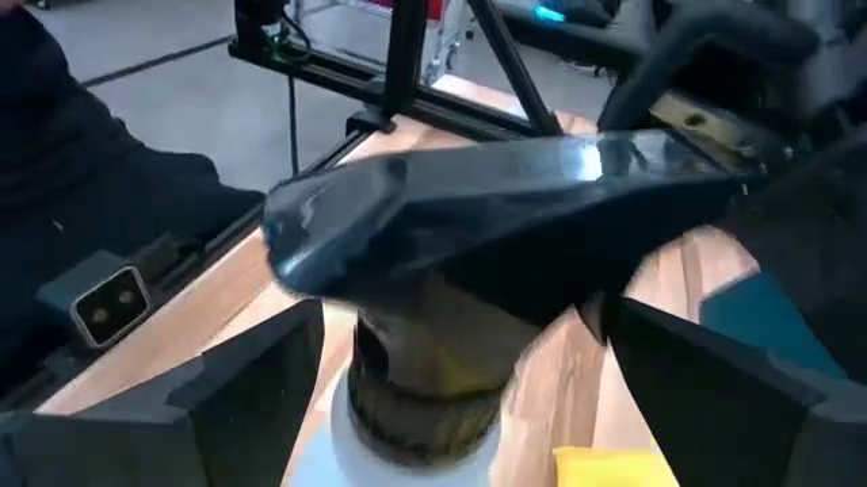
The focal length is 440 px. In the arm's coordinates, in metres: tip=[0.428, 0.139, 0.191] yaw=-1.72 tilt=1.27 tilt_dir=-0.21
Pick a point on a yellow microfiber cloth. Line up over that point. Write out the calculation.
Yellow microfiber cloth: pixel (591, 467)
Going straight down, the gripper lands at: (475, 320)
Error right in the image ~ 0.120 m
Error up in the image ~ 0.051 m (as if seen from straight overhead; perspective puts the point's pixel below the landing spot)
Image right, in the arm's axes = (cos(yaw), sin(yaw)) = (cos(-1.72), sin(-1.72)) = (-0.149, -0.989)
Image up, in the arm's axes = (-sin(yaw), cos(yaw)) = (0.989, -0.149)
Move = error right * image right + error up * image up = 0.120 * (-0.149, -0.989) + 0.051 * (0.989, -0.149) = (0.033, -0.126) m
Target = tip + move = (0.428, 0.139) + (0.033, -0.126) = (0.461, 0.013) m
Distance to move = sqrt(0.033**2 + (-0.126)**2) = 0.130 m
Lined up before the move (within 0.02 m)? 0.130 >= 0.02, so no
